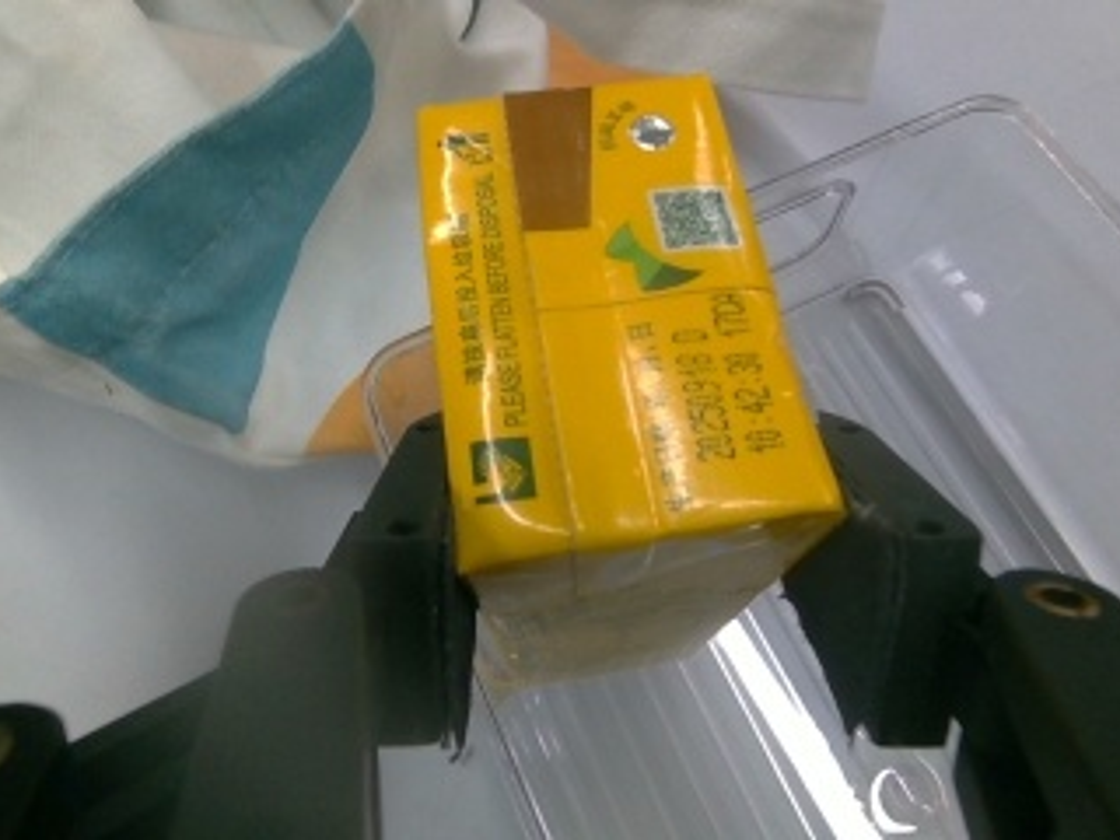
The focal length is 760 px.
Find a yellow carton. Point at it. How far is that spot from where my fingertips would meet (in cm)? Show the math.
Where the fingertips would meet: at (621, 477), depth ≈ 11.2 cm
Yellow carton: at (642, 484), depth ≈ 7.8 cm
Ahead = object depth - fingertip depth = 7.8 - 11.2 = -3.4 cm
Right of the fingertips ≈ -0.1 cm
Down from the fingertips ≈ -0.2 cm
Total distance = sqrt(ahead^2 + right^2 + down^2) = sqrt((-3.4)^2 + (-0.1)^2 + (-0.2)^2) = 3.4 cm
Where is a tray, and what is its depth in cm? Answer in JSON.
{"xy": [1002, 330], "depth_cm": 23.5}
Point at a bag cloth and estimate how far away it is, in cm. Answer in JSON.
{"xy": [124, 208], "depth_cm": 15.2}
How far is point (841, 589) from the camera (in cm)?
8.3
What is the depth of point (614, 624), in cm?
11.9
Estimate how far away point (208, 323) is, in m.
0.18
